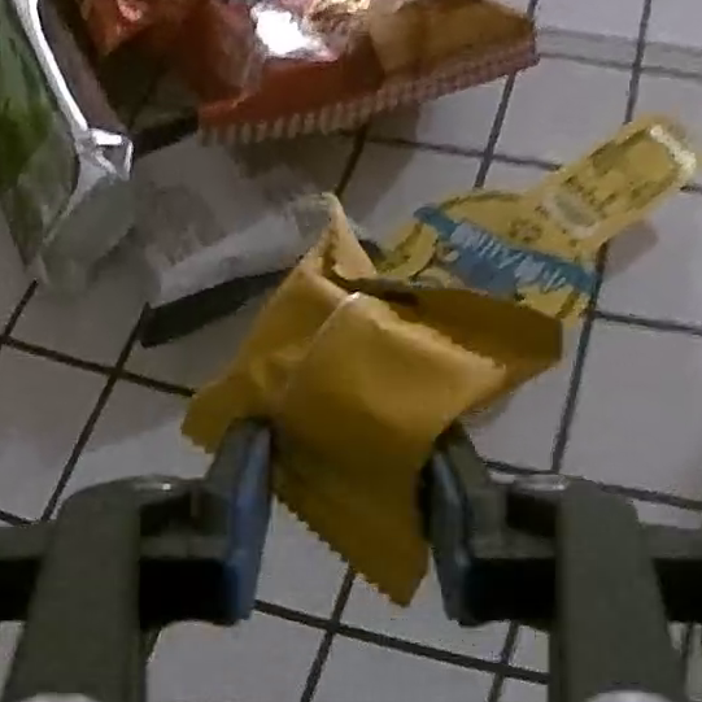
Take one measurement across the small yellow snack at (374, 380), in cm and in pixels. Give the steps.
True size ≈ 4.1 cm
Endpoints: (294, 511), (432, 287)
Size in the image = sqrt((432 - 294)^2 + (511 - 287)^2) = 263 px
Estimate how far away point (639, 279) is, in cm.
25.1
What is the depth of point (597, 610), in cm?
7.1
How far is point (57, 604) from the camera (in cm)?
7.1
